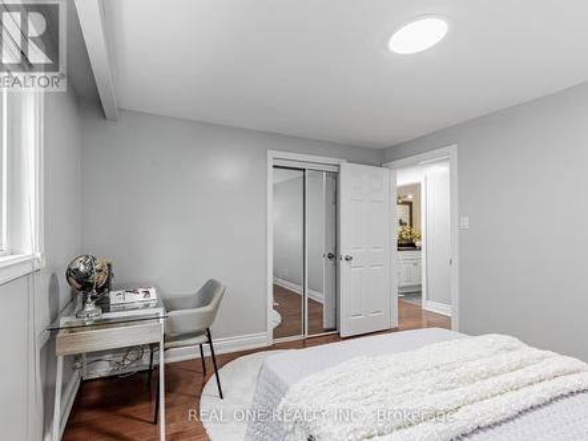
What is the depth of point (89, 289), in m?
1.977
